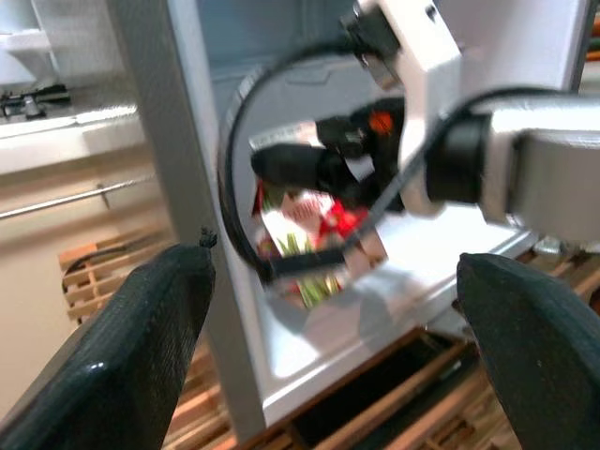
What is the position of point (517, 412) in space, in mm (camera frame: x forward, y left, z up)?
(76, -43, -38)

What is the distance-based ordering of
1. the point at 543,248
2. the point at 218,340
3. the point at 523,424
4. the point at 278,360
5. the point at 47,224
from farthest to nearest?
the point at 47,224 > the point at 543,248 > the point at 278,360 > the point at 218,340 > the point at 523,424

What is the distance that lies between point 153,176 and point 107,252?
1.421 feet

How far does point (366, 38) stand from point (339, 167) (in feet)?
0.247

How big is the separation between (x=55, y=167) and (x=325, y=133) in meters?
0.431

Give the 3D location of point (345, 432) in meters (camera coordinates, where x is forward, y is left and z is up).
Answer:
(0.269, -0.030, -0.147)

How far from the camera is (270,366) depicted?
0.271 meters

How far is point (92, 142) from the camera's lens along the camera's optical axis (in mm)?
430

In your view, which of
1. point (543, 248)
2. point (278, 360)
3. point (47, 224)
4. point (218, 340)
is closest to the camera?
point (218, 340)

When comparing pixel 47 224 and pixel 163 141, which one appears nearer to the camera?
pixel 163 141

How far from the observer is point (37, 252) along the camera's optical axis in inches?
20.63

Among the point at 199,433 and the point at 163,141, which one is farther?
the point at 199,433

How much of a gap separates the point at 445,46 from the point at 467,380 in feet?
0.834

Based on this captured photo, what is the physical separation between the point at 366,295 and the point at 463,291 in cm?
24.7

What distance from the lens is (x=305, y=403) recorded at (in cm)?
28.1

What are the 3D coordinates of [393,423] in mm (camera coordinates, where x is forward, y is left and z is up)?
(281, -67, -147)

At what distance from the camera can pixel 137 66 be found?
0.147 meters

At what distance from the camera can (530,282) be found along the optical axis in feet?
0.246

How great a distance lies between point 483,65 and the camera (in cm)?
39.6

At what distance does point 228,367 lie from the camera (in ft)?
0.733

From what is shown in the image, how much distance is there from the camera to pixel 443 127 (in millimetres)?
168

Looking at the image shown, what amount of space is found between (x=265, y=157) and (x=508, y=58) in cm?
28.9

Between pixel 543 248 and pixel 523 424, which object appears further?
pixel 543 248
